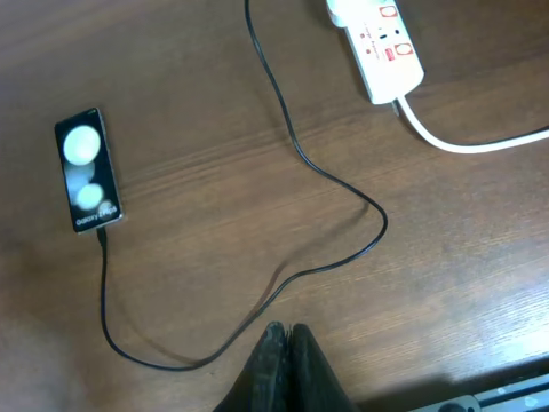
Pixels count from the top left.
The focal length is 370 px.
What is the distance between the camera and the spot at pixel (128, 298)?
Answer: The spot at pixel (128, 298) sits about 0.470 m away.
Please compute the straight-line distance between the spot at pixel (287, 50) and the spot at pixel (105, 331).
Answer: Just about 0.425 m.
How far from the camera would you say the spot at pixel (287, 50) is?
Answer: Roughly 0.488 m.
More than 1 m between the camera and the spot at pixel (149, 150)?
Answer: No
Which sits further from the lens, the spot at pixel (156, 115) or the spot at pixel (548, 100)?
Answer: The spot at pixel (156, 115), it's more distant.
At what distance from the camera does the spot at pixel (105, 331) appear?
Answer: It's roughly 0.466 m from the lens.
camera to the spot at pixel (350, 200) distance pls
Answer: Somewhere near 0.437 m.
